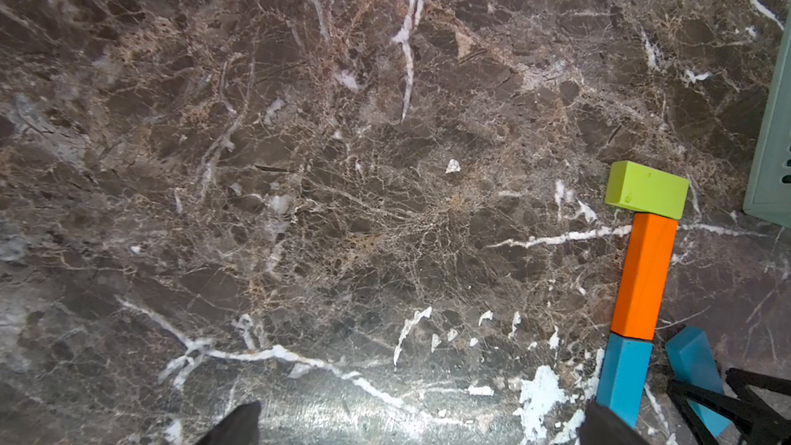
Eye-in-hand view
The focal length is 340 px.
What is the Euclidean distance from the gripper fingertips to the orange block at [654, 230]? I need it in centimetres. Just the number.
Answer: 24.5
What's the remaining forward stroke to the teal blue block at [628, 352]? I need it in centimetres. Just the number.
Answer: 13.0
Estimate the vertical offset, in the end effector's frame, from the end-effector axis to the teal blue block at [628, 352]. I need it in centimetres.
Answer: down by 10.4
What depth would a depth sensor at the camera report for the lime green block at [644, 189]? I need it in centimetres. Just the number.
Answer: 25.1
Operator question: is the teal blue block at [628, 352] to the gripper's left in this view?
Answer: nope
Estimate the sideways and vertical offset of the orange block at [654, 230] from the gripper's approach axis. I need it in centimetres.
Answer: right by 17.7, down by 2.5
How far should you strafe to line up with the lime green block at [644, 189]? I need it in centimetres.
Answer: right by 16.6
